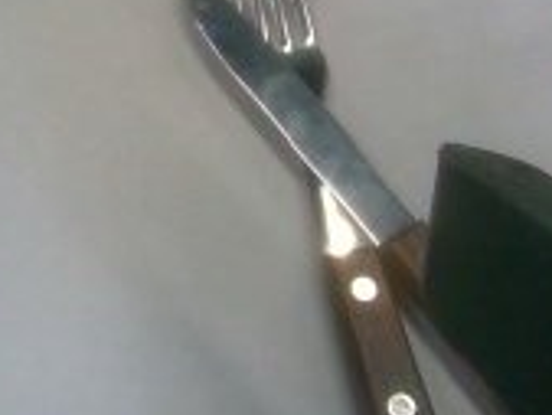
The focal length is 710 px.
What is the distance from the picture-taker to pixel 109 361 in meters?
0.175

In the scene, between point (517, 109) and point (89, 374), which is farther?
point (517, 109)

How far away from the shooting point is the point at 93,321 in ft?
0.584

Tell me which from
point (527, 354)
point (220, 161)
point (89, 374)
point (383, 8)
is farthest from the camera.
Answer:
point (383, 8)

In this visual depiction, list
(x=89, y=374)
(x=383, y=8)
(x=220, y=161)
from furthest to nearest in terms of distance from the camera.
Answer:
(x=383, y=8), (x=220, y=161), (x=89, y=374)

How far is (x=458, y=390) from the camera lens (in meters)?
0.177

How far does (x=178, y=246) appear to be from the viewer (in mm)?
187

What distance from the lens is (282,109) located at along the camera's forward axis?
19.8 cm

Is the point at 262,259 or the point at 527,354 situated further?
the point at 262,259

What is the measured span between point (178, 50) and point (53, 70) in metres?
0.039

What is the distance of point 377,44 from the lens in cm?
21.5

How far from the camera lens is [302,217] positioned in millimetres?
192

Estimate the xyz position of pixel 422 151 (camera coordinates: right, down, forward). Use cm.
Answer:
(3.8, -1.5, 20.2)

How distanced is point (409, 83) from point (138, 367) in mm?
109

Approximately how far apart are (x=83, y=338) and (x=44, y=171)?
4.9 cm

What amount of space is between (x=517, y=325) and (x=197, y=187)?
0.116m

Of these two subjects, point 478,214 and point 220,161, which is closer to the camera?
point 478,214

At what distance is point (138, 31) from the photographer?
0.214m

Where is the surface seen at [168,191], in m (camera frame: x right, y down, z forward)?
(-0.030, -0.004, 0.193)

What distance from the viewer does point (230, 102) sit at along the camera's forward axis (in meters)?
0.205

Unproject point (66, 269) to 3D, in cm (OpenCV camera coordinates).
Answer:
(-5.5, 1.7, 18.3)

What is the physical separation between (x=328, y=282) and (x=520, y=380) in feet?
0.306

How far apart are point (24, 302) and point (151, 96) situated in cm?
6.9
